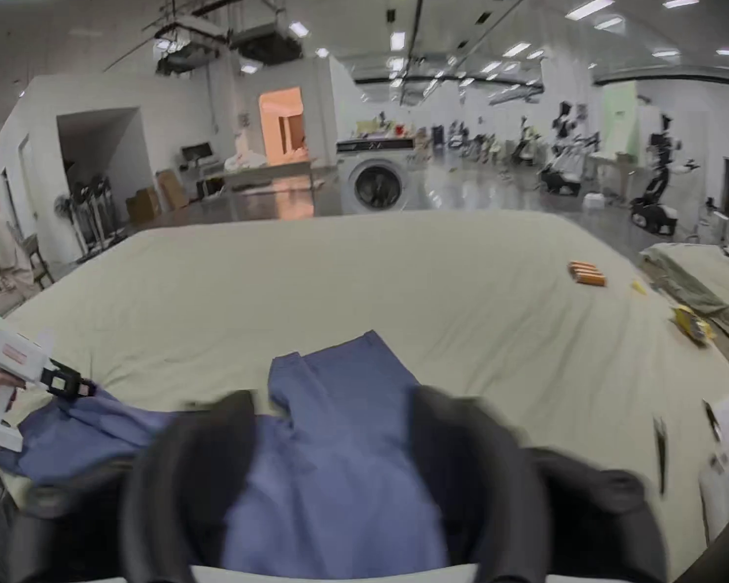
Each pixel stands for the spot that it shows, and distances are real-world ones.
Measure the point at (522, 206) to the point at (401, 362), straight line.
3.67 m.
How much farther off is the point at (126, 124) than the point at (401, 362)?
3.12 m.
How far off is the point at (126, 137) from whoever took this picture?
3.66 m.
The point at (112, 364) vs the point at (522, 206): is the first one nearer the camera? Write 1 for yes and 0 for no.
1
